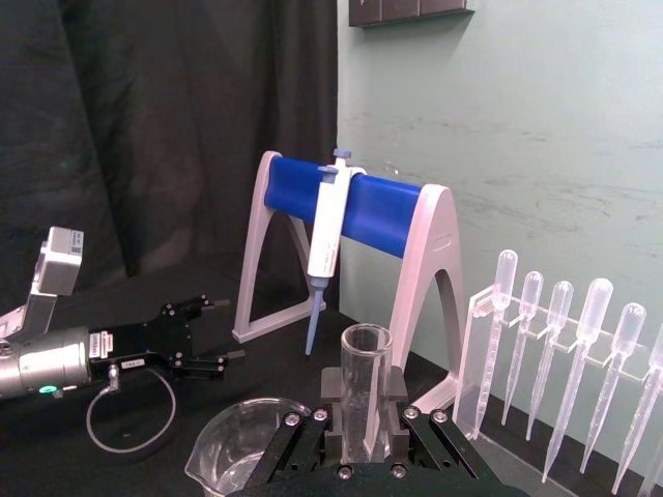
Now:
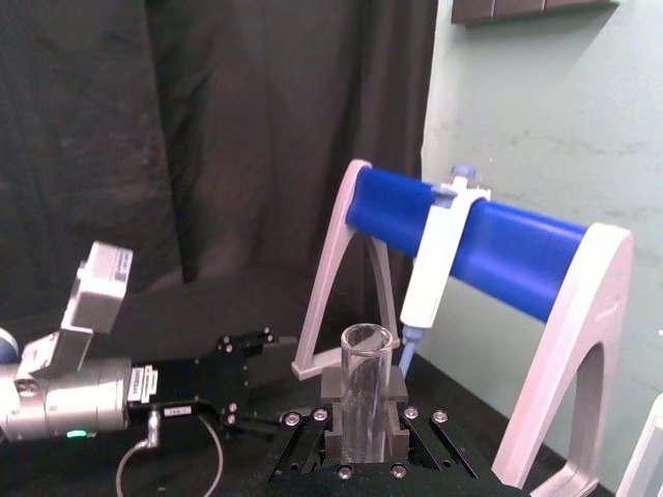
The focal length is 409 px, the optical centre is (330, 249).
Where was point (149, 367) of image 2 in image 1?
[105, 332]
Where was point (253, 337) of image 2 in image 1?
[192, 302]
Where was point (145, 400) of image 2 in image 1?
[104, 356]
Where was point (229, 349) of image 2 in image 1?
[172, 313]
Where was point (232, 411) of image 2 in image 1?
[178, 357]
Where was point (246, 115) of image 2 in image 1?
[171, 117]
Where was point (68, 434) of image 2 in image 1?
[41, 390]
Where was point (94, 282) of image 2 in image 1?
[55, 255]
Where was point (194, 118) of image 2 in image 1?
[121, 123]
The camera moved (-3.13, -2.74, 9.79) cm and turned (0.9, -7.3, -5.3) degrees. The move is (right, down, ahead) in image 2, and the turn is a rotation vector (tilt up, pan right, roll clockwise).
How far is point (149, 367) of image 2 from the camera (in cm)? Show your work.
Same point in image 1: (105, 332)
Lens distortion: small
Without the rotation = (105, 332) rotated by (-0.9, 7.3, 5.3) degrees = (162, 316)
Shift in y = 316 − 367 = -51 px
Pixels from centre = 316 − 249 = 67 px
Depth = (focal length × move down − pixels from centre × move ahead) ÷ shift = (409 × (-2.74) − 67 × 9.79) ÷ (-51) = (-1120.66 − 655.93) ÷ (-51) = -1776.59 ÷ (-51) = 34.8 cm
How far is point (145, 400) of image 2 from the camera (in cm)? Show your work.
Same point in image 1: (104, 356)
Lens distortion: small
Without the rotation = (104, 356) rotated by (-0.9, 7.3, 5.3) degrees = (159, 338)
Shift in y = 338 − 400 = -62 px
Pixels from centre = 338 − 249 = 89 px
Depth = (focal length × move down − pixels from centre × move ahead) ÷ shift = (409 × (-2.74) − 89 × 9.79) ÷ (-62) = (-1120.66 − 871.31) ÷ (-62) = -1991.97 ÷ (-62) = 32.1 cm
